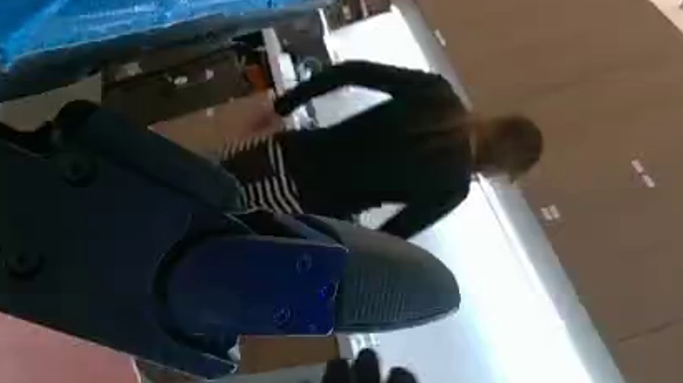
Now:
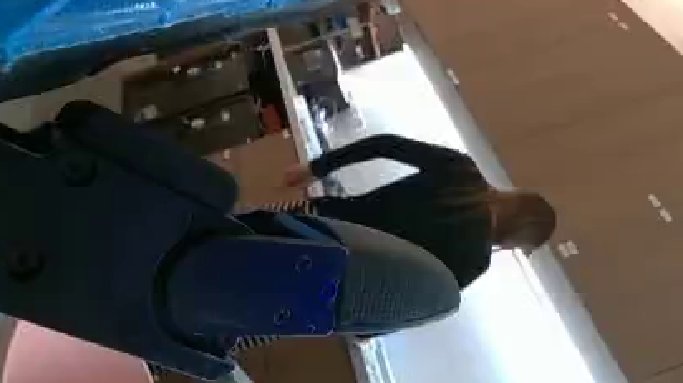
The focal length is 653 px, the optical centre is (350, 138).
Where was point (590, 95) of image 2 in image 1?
[578, 60]
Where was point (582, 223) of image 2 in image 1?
[566, 185]
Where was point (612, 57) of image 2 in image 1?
[601, 22]
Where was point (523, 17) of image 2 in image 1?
out of view
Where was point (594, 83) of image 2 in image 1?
[582, 48]
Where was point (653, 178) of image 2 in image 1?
[638, 144]
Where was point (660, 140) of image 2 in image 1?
[646, 106]
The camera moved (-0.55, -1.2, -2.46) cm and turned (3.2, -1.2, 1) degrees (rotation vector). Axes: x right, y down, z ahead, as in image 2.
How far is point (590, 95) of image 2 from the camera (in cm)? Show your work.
Match in image 1: (578, 60)
Lens distortion: small
Without the rotation = (578, 60) rotated by (-3.2, 1.2, -1) degrees = (591, 92)
Disparity in y = 92 − 95 = -3 px, too small to triangulate
Depth by eye ≈ 267.1 cm
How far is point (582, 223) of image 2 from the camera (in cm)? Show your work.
Match in image 1: (566, 185)
Lens distortion: small
Without the rotation = (566, 185) rotated by (-3.2, 1.2, -1) degrees = (584, 218)
Disparity in y = 218 − 223 = -5 px, too small to triangulate
Depth by eye ≈ 223.1 cm
